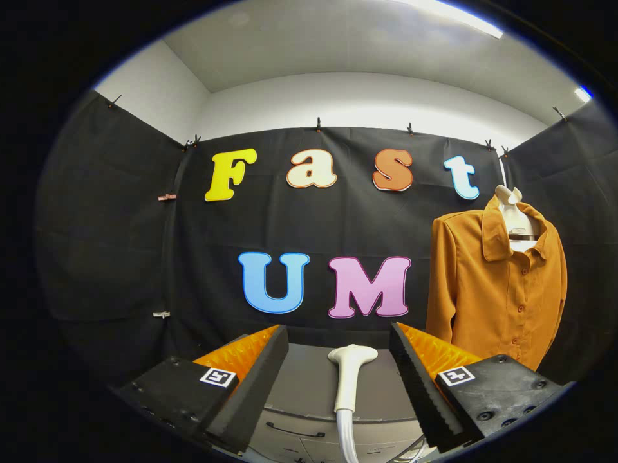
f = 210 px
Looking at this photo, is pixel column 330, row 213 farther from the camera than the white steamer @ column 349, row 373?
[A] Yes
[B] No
A

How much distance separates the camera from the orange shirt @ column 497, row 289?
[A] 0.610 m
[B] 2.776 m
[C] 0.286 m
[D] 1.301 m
C

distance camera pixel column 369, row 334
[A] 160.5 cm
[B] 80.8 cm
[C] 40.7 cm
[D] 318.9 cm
B

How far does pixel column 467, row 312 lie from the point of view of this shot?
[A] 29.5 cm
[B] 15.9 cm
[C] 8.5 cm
A

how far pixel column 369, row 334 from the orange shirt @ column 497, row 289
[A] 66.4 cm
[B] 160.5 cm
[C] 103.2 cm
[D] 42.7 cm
A

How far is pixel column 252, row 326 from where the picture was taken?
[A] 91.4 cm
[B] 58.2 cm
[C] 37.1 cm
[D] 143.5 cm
A

